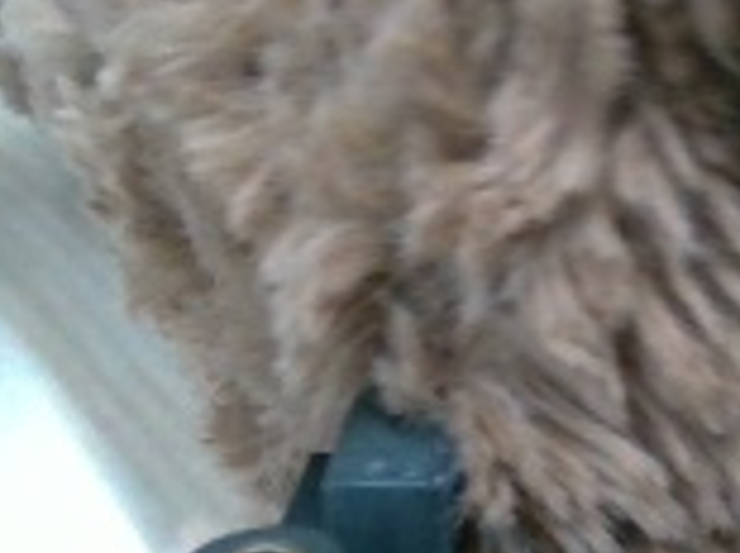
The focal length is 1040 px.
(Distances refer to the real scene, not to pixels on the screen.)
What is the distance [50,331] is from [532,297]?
6.42 inches

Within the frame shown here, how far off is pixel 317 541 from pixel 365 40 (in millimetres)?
39

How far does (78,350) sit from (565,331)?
156 mm

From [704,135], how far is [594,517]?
3.0 cm

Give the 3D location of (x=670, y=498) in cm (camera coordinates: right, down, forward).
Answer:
(2.2, 1.6, 7.4)

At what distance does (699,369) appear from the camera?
7.4 centimetres

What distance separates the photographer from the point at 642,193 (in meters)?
0.075

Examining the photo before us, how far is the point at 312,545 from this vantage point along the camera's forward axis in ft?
0.240

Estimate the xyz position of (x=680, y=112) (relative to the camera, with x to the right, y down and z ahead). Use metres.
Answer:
(0.023, -0.012, 0.075)

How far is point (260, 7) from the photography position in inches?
3.66

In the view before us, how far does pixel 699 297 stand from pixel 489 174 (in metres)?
0.018

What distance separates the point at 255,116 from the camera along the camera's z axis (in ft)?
0.309

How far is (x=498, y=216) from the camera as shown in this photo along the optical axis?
3.07 inches

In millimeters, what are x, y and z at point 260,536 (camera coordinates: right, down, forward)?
(-8, 19, 75)

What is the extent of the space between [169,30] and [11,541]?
11.4cm

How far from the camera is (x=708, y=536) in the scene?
75mm

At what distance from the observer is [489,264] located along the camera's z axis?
0.078 m

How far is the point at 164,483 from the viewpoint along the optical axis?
182mm
